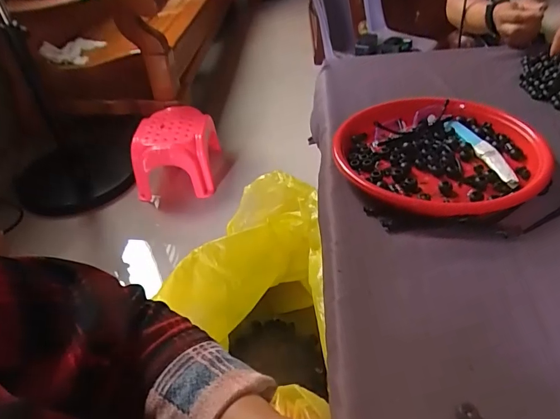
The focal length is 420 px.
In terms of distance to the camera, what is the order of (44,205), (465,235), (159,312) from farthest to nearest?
1. (44,205)
2. (465,235)
3. (159,312)

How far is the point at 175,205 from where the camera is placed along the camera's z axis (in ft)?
4.677

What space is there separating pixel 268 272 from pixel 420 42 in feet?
4.298

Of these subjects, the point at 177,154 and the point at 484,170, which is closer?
the point at 484,170

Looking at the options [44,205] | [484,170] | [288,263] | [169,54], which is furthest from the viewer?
[169,54]

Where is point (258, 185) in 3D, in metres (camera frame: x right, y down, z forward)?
(-0.037, -0.042, 0.736)

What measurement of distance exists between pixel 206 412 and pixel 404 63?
2.668ft

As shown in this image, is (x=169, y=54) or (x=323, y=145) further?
(x=169, y=54)

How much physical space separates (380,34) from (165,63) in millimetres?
924

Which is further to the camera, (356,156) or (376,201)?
(356,156)

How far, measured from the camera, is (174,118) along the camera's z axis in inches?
56.15

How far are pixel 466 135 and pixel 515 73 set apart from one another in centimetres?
28.8

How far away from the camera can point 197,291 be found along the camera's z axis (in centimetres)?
62.0

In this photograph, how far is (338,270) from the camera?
0.431 metres

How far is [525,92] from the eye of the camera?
2.345ft

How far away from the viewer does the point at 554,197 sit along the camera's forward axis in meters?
0.493

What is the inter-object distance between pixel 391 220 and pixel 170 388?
296 mm

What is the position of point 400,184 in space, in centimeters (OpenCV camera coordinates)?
(14.8, -3.1, 52.0)

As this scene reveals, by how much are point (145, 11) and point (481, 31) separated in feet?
2.941

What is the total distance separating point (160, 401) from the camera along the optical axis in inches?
10.80

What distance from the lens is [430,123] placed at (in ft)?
2.056

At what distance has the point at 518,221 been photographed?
46.6cm

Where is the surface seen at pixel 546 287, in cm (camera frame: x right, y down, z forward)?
(24.7, 7.2, 39.1)
